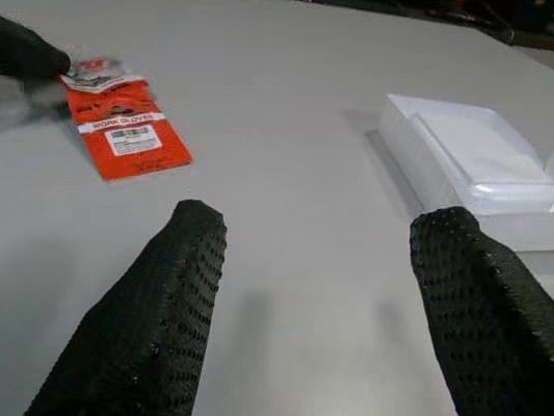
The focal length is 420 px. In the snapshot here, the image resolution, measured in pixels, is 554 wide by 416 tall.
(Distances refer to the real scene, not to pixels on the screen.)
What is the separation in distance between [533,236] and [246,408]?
183 mm

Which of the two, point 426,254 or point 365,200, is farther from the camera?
point 365,200

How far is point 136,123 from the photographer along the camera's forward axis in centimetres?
26.1

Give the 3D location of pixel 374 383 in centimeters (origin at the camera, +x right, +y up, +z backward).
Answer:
(3.6, -6.5, -15.8)

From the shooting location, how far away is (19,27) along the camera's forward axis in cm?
23.6

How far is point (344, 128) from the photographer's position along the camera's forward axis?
1.051ft

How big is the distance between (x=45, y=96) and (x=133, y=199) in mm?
124

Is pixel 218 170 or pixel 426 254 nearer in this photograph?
pixel 426 254

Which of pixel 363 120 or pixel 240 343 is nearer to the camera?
pixel 240 343

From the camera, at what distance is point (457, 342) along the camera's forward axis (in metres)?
0.08

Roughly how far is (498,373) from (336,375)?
10.1 centimetres

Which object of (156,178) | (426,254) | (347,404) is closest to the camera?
(426,254)

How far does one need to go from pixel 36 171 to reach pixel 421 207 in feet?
0.71

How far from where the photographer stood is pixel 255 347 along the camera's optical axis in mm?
161

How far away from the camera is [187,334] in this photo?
0.07 m

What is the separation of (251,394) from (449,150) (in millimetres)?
185

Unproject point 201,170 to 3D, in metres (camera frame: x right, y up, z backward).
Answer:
(-0.044, 0.022, -0.242)

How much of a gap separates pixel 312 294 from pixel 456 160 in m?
0.13

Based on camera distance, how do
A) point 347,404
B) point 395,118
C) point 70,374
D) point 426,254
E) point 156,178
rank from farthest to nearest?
point 395,118
point 156,178
point 347,404
point 426,254
point 70,374

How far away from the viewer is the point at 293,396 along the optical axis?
5.83 inches

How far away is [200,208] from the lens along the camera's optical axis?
9.2cm

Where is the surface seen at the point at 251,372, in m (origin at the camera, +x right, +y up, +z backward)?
(-0.009, -0.058, -0.152)

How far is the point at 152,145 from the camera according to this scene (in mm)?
251
